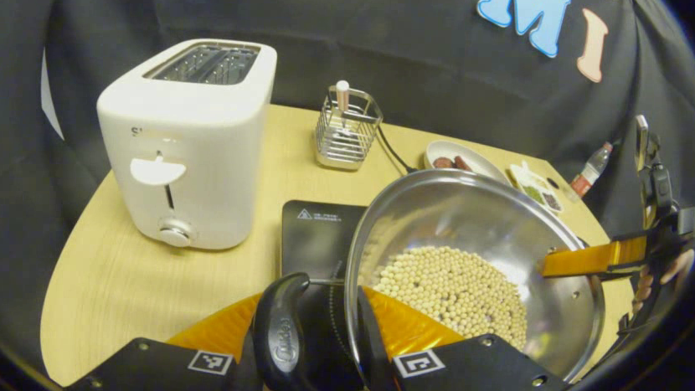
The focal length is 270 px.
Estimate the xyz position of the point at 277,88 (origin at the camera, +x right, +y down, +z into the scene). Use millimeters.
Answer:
(-144, -253, 504)

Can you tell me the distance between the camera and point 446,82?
58.0cm

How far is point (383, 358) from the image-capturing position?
8.3cm

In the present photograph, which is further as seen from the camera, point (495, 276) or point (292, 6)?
point (292, 6)

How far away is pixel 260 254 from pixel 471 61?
663 mm

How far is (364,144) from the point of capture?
399mm

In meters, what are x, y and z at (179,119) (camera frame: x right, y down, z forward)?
(-0.100, -0.050, 0.131)

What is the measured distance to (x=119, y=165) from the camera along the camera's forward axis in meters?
0.142

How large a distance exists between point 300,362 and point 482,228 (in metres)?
0.254

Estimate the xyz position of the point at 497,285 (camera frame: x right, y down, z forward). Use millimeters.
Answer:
(167, 118, 248)

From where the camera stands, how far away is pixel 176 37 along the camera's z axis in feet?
1.151

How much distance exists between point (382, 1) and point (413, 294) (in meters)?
0.559

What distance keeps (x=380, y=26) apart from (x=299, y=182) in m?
0.401

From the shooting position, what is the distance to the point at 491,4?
42.2 cm

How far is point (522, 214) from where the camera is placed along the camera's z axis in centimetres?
26.1

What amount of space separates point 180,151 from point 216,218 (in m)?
0.082

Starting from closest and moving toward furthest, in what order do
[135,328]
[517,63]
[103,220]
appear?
[135,328] → [103,220] → [517,63]

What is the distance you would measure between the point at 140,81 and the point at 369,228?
203mm

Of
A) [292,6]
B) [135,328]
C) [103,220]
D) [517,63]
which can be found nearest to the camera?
[135,328]

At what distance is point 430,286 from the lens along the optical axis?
0.223m

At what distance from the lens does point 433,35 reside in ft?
1.562

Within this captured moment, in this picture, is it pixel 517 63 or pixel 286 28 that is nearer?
pixel 286 28

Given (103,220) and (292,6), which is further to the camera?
(292,6)
